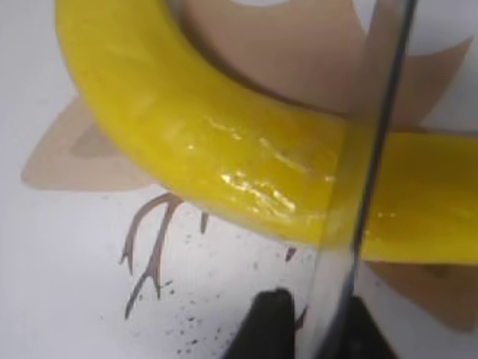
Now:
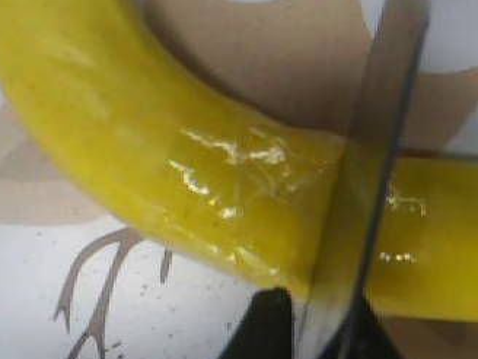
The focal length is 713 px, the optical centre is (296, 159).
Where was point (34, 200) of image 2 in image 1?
[100, 171]
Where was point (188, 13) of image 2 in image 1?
[214, 18]
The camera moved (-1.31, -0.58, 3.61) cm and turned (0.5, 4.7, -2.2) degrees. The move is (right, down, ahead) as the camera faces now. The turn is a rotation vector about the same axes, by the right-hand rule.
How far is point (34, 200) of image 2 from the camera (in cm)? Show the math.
Match in image 1: (100, 171)
Lens distortion: small
With the camera's turn undone = (100, 171) rotated by (-0.5, -4.7, 2.2) degrees = (35, 169)
Shift in y = 169 - 200 = -31 px
Pixels from centre = 169 - 159 = 10 px
Depth = (focal length × move down - pixels from centre × move ahead) / shift = (713 × (-0.58) - 10 × 3.61) / (-31) = (-413.54 - 36.1) / (-31) = -449.64 / (-31) = 14.5 cm
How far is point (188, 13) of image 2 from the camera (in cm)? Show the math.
Match in image 1: (214, 18)
Lens distortion: small
With the camera's turn undone = (214, 18) rotated by (-0.5, -4.7, 2.2) degrees = (160, 19)
Shift in x = 160 - 188 = -28 px
Pixels from centre = 160 - 296 = -136 px
Depth = (focal length × move right - pixels from centre × move ahead) / shift = (713 × (-1.31) - (-136) × 3.61) / (-28) = (-934.03 - (-490.96)) / (-28) = -443.07 / (-28) = 15.8 cm
